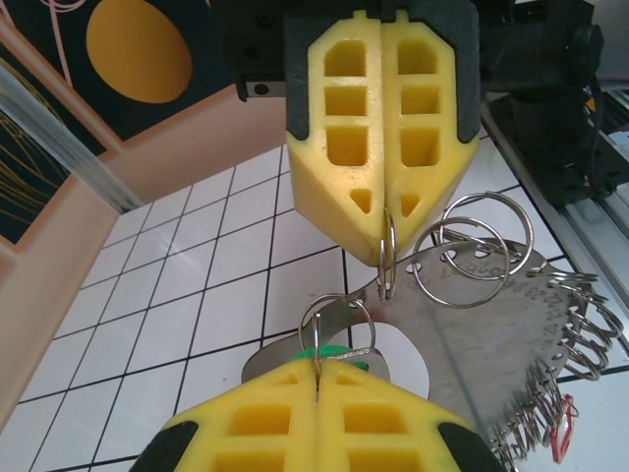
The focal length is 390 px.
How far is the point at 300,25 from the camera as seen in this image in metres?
0.103

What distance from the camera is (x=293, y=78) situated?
101mm

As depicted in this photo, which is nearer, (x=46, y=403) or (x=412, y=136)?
(x=412, y=136)

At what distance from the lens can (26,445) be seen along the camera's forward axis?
0.472 metres

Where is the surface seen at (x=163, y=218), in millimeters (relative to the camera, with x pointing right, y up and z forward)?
(-276, 36, 718)

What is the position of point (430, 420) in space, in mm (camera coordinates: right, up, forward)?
(20, -30, 65)

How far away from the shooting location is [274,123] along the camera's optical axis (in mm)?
751

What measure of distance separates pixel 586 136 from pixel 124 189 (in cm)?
83.8

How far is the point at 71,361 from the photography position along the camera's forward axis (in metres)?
0.547

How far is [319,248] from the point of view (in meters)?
0.472

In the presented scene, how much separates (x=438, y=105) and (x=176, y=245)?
587 millimetres

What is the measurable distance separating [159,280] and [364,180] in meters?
0.548

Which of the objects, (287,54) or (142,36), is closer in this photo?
(287,54)

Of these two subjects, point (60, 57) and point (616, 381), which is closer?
point (616, 381)

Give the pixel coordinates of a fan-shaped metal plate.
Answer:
(482, 345)

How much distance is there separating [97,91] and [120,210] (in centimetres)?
26.6

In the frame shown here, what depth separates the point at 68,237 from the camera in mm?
741

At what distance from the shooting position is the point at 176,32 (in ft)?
2.123

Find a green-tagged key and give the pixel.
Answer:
(340,351)
